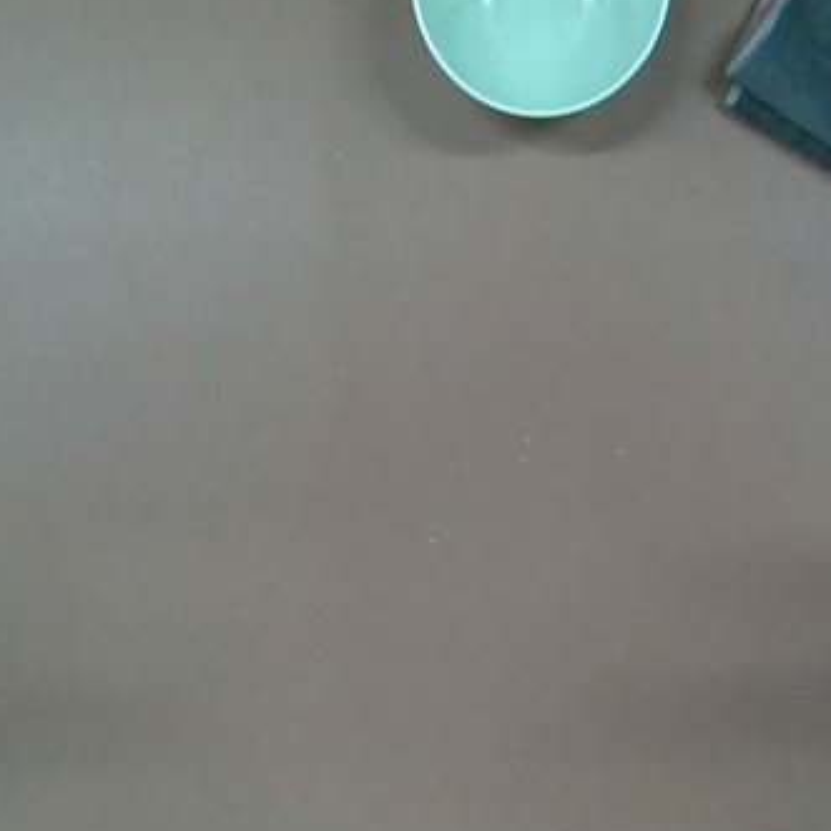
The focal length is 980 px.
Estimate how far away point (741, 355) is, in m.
0.533
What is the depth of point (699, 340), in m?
0.532
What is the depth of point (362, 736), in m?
0.582
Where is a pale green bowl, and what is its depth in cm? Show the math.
Location: (541, 26)
Edge pixels: (420, 28), (661, 28)
Size in the image = 661 − 420 = 241 px
Real size ≈ 11.4 cm
Distance = focal length × real size ÷ size in the image = 980 × 11.4 ÷ 241 = 46.4 cm
